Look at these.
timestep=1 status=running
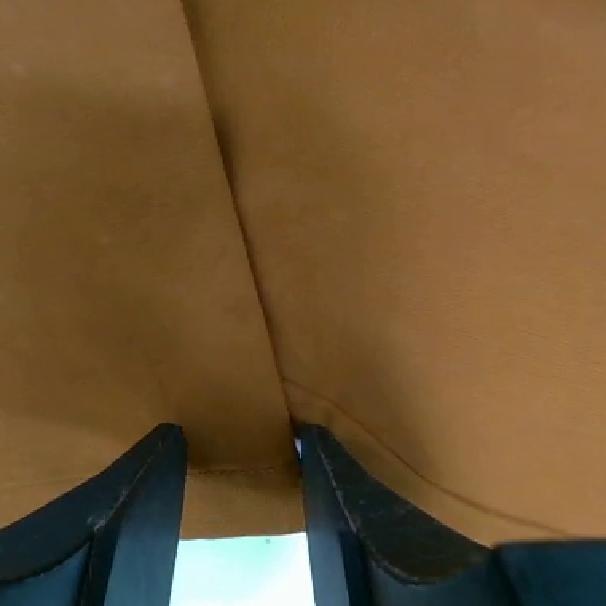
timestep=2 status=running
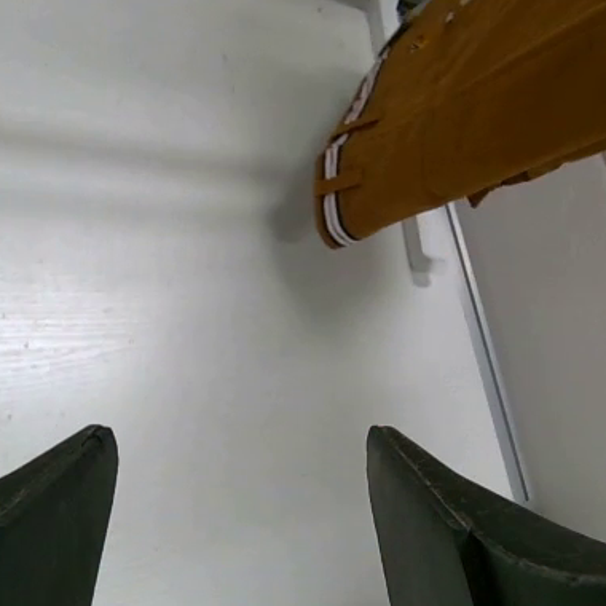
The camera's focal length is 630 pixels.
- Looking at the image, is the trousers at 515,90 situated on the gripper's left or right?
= right
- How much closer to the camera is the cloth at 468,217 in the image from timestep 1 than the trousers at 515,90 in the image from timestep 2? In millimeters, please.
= 262
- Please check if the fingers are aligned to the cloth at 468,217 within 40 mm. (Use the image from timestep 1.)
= No
